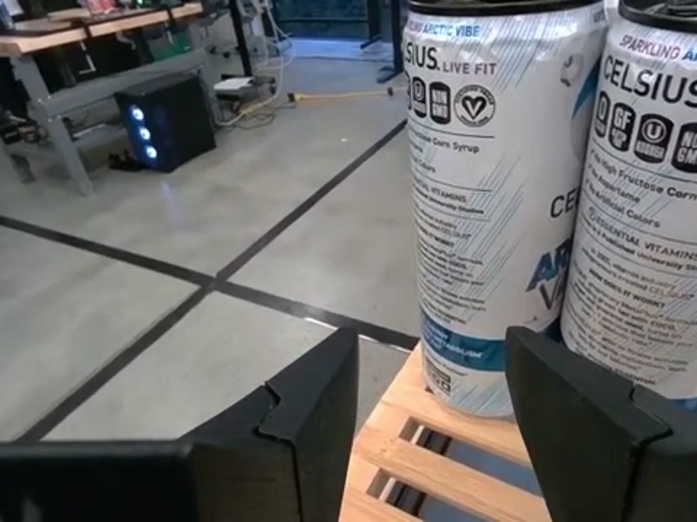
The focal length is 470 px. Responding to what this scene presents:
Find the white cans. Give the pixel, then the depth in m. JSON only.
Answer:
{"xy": [501, 203], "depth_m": 0.134}

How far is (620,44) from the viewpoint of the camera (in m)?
0.105

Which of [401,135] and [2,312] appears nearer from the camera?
[2,312]

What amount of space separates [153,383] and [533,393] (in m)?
1.634

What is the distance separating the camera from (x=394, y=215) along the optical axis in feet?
7.202

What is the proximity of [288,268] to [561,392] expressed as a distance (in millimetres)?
1893

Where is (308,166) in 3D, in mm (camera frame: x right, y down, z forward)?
(-224, -548, 2745)

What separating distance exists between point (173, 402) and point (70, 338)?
0.574 meters

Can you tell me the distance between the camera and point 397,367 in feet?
4.784

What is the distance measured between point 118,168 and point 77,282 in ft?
3.969

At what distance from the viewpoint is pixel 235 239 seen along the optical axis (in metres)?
2.177

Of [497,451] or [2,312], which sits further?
[2,312]

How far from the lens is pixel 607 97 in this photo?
0.111 m

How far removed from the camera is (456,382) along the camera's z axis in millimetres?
187

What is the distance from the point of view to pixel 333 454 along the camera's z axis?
78 mm

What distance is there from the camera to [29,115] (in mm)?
2849

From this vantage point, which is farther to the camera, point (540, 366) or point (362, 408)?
point (362, 408)

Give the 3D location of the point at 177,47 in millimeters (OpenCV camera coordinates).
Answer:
(-1128, -1425, 3219)
